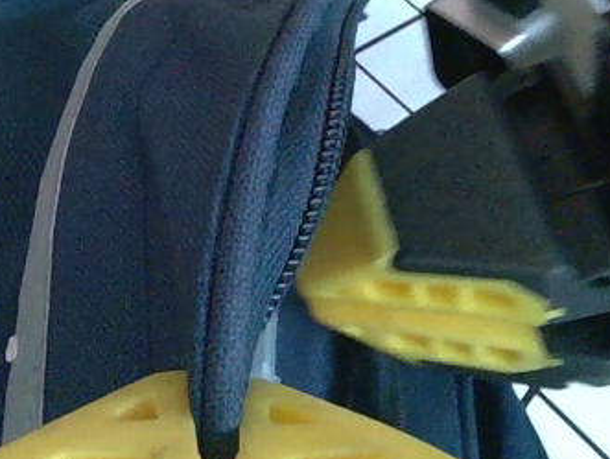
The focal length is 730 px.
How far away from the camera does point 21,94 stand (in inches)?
9.15

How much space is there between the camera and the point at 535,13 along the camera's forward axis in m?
0.225

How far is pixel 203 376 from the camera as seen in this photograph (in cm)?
8.0

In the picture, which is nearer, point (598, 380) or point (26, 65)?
point (598, 380)

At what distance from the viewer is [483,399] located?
26.8 centimetres

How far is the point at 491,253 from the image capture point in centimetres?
17.1

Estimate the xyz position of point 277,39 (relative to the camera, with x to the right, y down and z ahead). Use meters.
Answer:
(-0.004, -0.025, 0.096)

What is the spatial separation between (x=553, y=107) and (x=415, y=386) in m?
0.097

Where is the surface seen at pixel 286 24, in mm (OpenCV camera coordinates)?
(-2, -28, 98)

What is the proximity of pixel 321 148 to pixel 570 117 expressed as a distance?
105 mm

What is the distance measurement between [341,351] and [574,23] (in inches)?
4.70

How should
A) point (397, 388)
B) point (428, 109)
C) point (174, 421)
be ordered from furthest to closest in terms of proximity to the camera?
point (397, 388) → point (428, 109) → point (174, 421)

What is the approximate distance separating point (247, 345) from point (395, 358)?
0.159 metres

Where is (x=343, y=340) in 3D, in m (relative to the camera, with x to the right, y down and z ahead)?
(0.011, 0.034, 0.236)

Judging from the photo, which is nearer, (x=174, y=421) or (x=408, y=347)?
(x=174, y=421)

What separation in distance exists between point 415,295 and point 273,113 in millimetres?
109

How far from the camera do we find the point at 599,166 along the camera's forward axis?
0.178 meters

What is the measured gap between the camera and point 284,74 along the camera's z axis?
0.305 feet

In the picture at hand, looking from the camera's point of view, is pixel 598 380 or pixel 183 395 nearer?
pixel 183 395

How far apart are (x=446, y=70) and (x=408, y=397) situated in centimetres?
11.3

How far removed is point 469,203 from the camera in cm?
17.9

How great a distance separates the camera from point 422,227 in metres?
0.180

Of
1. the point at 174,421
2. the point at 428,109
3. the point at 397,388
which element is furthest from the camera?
the point at 397,388
